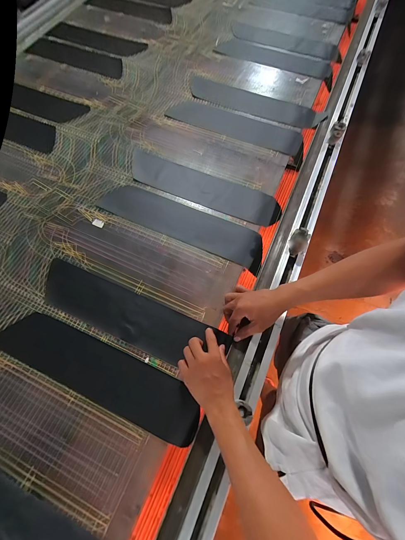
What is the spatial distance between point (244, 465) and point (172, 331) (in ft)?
0.900

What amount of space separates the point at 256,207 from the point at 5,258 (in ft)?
2.166

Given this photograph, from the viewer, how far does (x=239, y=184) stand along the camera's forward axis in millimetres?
685

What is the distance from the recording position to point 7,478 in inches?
17.08

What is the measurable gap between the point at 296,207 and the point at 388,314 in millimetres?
429

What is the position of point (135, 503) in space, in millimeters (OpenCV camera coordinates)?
(-116, 405, 419)

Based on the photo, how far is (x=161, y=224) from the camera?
629mm

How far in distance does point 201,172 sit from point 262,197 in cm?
18.9

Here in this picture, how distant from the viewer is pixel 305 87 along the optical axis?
88.5 centimetres

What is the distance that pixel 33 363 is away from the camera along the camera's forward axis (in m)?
0.509

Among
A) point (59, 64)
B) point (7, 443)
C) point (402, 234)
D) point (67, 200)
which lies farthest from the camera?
point (402, 234)

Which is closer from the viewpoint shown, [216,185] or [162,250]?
[162,250]

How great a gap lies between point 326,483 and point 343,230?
5.139ft

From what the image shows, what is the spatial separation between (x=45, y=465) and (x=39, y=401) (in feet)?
0.357

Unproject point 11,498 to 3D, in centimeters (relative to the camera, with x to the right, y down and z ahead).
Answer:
(-33.3, 39.9, 42.1)

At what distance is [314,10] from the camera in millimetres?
1044

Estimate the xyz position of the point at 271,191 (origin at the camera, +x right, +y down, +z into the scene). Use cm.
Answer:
(20.1, -22.8, 69.9)

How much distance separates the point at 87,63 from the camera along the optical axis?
2.916 ft

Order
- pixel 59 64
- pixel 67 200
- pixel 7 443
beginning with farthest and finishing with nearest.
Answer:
1. pixel 59 64
2. pixel 67 200
3. pixel 7 443

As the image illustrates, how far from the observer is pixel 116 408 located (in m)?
0.478

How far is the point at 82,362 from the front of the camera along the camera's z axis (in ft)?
1.673

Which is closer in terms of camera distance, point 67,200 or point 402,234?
point 67,200

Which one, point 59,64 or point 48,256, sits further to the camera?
point 59,64
